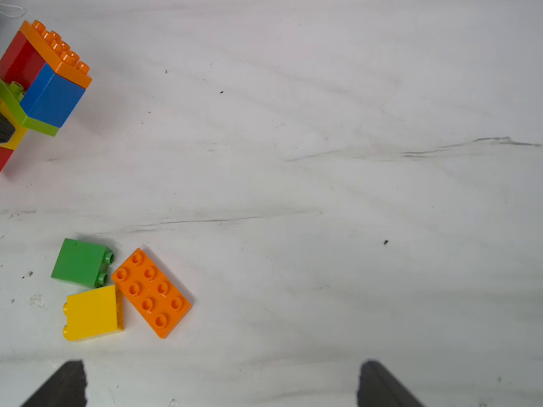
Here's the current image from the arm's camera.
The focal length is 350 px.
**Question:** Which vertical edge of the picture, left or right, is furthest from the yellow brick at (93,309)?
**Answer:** right

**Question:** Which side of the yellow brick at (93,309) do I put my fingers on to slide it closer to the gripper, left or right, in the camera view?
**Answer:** left

